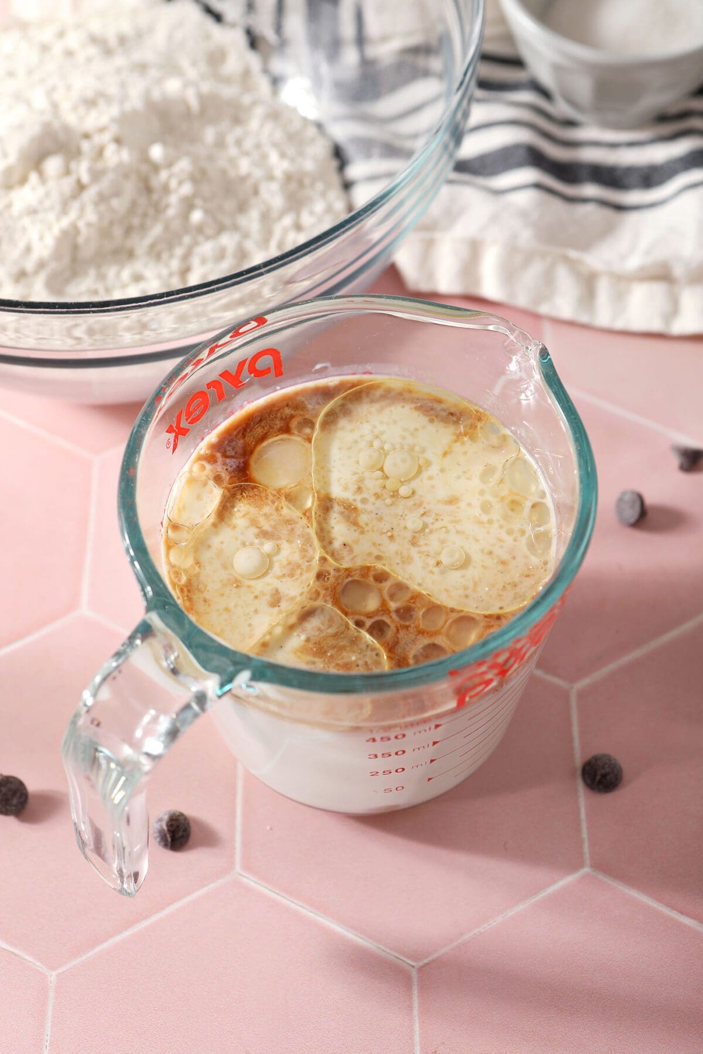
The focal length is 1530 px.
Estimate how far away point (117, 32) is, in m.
0.545
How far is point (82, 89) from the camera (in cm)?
49.7
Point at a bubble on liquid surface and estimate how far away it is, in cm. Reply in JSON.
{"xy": [428, 495], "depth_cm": 40.9}
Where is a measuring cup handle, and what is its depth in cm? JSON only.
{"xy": [129, 744], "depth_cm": 33.9}
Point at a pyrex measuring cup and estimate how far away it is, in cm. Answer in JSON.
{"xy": [287, 701], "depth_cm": 35.6}
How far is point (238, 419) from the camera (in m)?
0.422
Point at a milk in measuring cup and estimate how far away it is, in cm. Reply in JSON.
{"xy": [359, 569], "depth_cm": 39.6}
